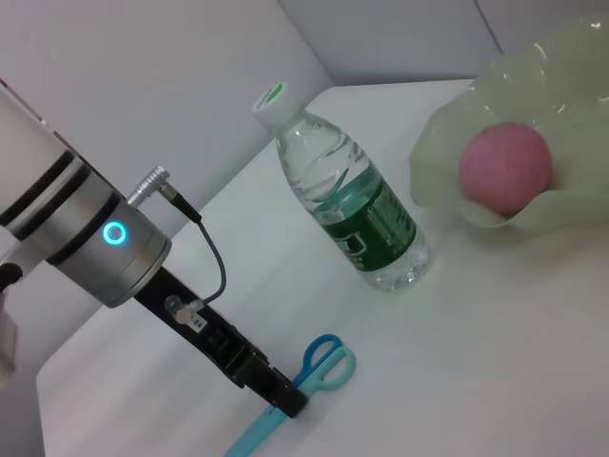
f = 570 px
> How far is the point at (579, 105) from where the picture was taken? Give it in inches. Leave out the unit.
18.4
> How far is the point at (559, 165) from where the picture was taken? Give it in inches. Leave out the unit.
17.2
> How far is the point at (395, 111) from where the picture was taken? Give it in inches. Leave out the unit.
27.4
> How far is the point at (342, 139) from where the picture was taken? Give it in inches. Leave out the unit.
15.8
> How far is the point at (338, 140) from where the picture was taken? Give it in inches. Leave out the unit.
15.7
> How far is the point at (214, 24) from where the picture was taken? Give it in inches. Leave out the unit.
32.9
